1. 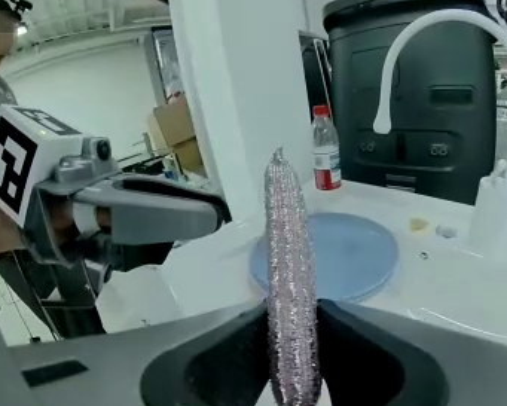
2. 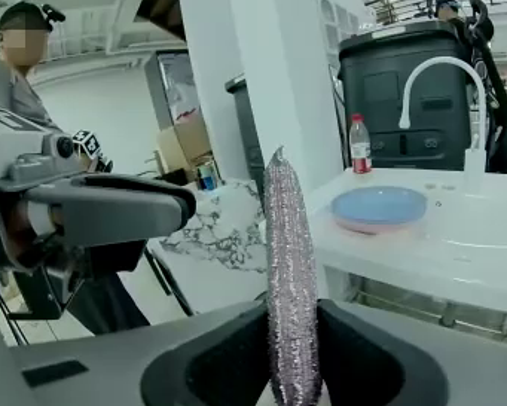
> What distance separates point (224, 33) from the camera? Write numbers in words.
One hundred thirty-eight centimetres
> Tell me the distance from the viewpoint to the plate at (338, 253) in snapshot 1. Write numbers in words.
Thirty-nine centimetres
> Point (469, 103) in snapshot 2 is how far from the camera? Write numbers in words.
Sixty centimetres
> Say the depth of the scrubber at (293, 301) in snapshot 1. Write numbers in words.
Nine centimetres
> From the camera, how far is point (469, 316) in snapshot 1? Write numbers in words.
Twenty centimetres
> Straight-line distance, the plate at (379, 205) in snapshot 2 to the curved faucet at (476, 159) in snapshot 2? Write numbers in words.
Twenty-nine centimetres
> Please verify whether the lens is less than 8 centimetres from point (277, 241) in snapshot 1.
No
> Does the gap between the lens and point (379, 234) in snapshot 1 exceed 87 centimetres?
No
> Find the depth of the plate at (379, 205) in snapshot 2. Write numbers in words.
Fifty-five centimetres
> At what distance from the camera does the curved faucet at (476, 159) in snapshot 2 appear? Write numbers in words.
Thirty-nine centimetres
